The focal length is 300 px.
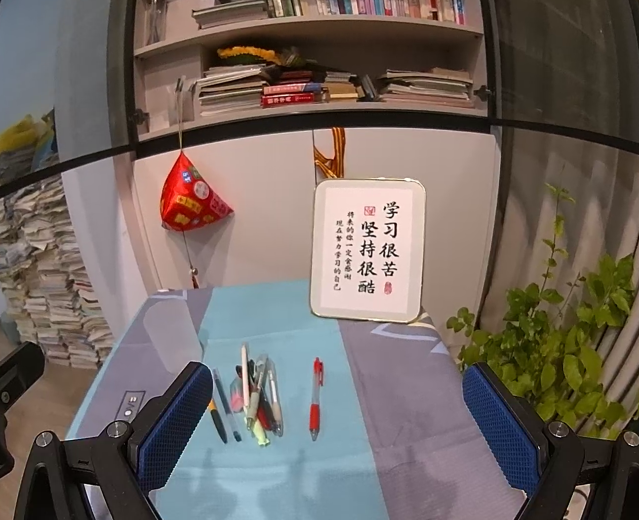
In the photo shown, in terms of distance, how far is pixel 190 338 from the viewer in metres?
0.426

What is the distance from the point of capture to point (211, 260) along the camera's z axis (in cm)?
85.1

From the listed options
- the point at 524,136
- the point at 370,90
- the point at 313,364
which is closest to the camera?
the point at 313,364

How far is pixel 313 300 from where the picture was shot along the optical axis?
52.8cm

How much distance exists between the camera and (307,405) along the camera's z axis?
355mm

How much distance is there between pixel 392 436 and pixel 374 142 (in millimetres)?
667

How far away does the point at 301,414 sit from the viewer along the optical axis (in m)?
0.342

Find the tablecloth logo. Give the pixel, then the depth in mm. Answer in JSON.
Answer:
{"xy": [130, 404], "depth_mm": 347}

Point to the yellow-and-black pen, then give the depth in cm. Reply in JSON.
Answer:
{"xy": [218, 420], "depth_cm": 33.3}

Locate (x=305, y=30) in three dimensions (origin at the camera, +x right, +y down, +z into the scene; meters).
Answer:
(-0.052, -0.661, 0.693)

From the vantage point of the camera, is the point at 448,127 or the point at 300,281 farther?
the point at 448,127

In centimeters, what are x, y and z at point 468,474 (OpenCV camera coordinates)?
(15.4, 22.5, 23.2)

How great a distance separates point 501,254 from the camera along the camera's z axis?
884 millimetres

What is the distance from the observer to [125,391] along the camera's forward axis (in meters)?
0.369

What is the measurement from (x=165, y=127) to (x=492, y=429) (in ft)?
3.176

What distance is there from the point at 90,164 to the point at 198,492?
2.732 feet

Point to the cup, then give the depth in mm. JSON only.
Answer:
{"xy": [171, 333], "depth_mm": 404}

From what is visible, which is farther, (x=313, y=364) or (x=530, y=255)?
(x=530, y=255)

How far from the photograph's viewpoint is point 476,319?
3.269 ft

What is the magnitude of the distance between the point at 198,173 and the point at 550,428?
2.598 feet
